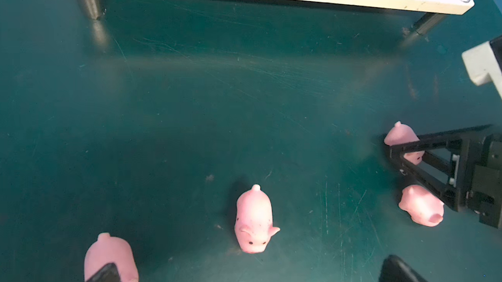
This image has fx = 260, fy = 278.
[request] What is the current distance between the fingertips and the small pink plastic pig near 255,231?
Options: 186 mm | 112 mm
[reply] 112 mm
